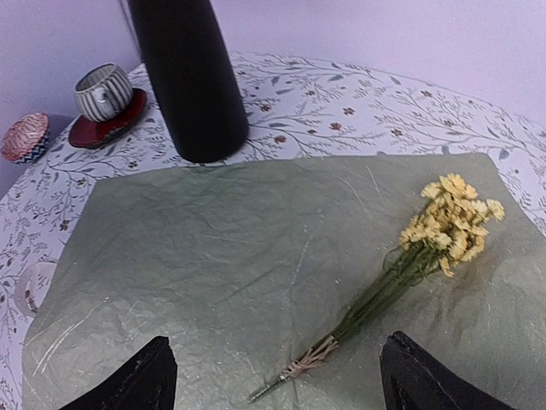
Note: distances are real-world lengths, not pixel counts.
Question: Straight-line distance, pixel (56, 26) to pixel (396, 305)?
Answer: 28.8 inches

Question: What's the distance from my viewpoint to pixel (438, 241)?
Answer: 8.0 inches

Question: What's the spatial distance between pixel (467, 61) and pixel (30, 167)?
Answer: 30.6 inches

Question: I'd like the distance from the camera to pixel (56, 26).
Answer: 15.8 inches

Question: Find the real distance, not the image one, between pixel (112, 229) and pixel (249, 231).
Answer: 6.3 inches

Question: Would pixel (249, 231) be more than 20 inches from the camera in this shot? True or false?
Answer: False

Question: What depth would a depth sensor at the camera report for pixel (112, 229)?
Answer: 11.6 inches

